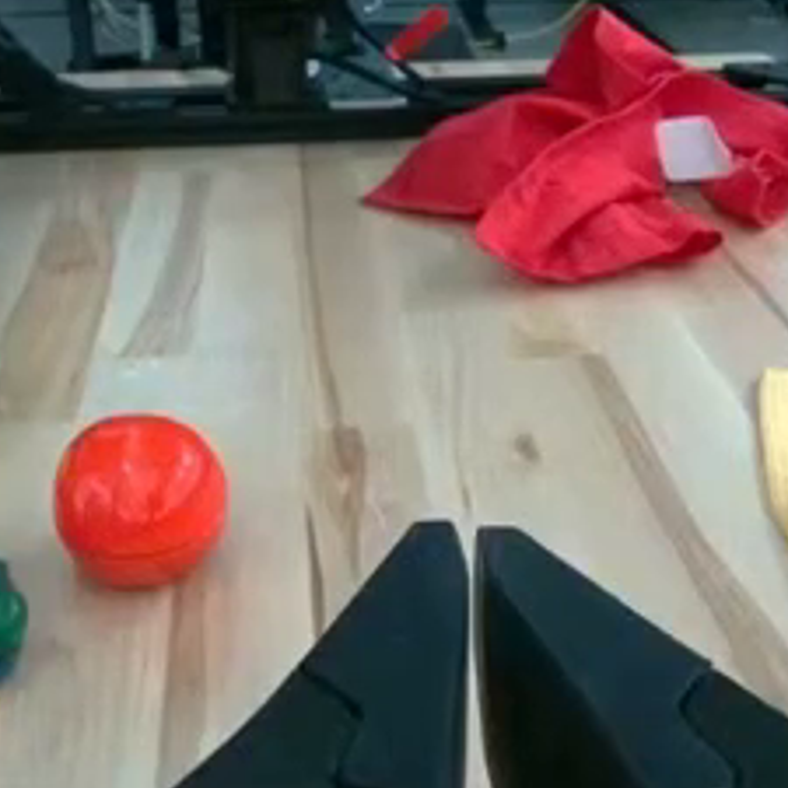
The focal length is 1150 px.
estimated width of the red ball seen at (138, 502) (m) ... 0.052
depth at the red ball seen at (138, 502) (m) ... 0.346
